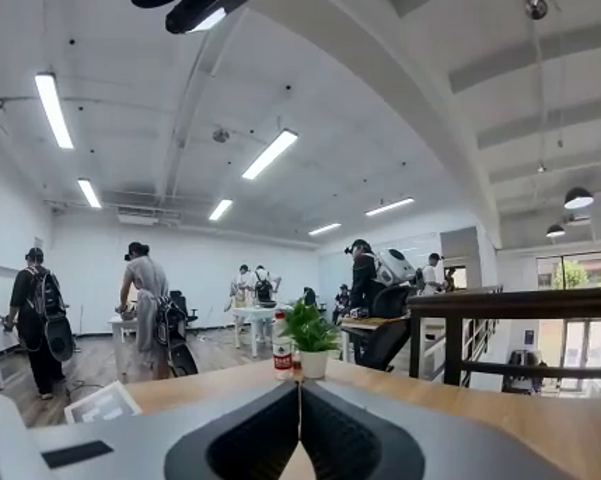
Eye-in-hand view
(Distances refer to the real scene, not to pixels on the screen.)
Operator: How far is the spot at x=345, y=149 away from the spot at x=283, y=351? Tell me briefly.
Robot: Looks like 4.05m.
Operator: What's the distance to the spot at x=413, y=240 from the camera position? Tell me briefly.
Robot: 5.29m, roughly.
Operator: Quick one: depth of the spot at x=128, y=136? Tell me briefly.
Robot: I'd estimate 2.68m.
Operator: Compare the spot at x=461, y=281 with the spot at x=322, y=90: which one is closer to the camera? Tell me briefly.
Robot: The spot at x=322, y=90, by the look of it.
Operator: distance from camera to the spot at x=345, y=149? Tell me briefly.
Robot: 3.96m, roughly.
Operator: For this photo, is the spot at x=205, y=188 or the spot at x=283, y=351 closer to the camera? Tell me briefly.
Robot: Pretty sure it's the spot at x=283, y=351.
